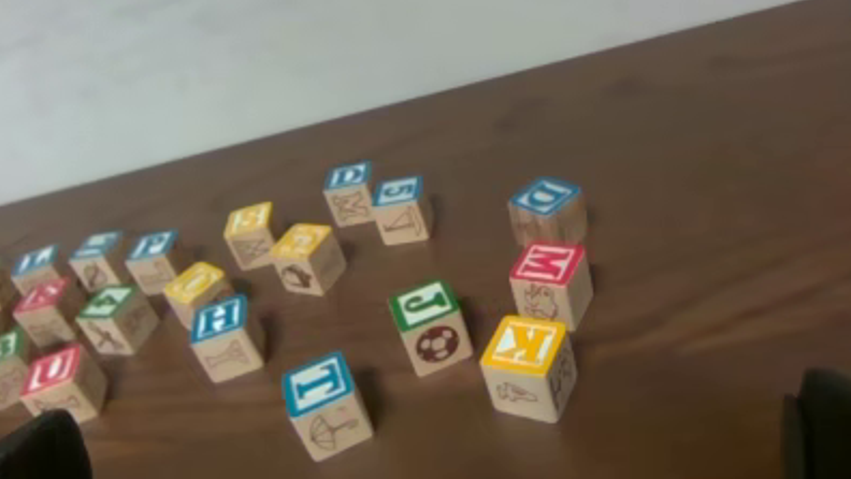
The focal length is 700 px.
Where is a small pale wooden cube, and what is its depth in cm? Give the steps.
Pixel: (310, 263)
Endpoints: (273, 259), (344, 259)
Size in the image = 344 - 273 = 71 px
Real size ≈ 4.2 cm
Distance = focal length · real size / size in the image = 700 · 4.2 / 71 = 41.4 cm
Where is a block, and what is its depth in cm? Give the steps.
Pixel: (329, 419)
Endpoints: (307, 365), (341, 449)
Size in the image = √((341 - 307)² + (449 - 365)²) = 91 px
Real size ≈ 4.0 cm
Distance = focal length · real size / size in the image = 700 · 4.0 / 91 = 30.8 cm
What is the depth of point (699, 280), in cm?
34.2
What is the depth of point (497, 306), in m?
0.367
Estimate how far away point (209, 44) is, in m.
0.604
